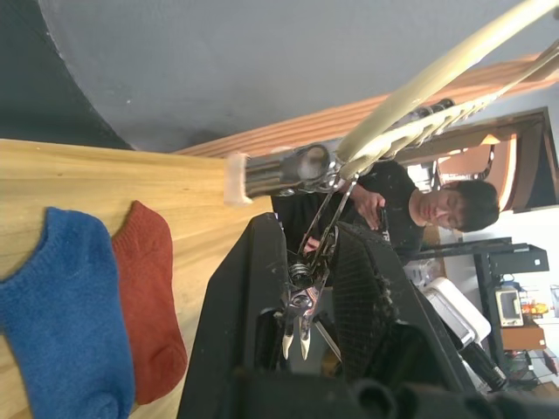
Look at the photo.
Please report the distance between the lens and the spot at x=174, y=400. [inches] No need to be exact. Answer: Approx. 14 inches
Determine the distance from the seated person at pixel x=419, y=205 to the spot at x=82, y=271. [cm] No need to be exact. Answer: Approx. 96 centimeters
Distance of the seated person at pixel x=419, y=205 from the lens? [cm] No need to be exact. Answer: Approx. 103 centimeters
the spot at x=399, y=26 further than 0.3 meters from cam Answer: Yes
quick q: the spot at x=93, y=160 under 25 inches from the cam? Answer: Yes
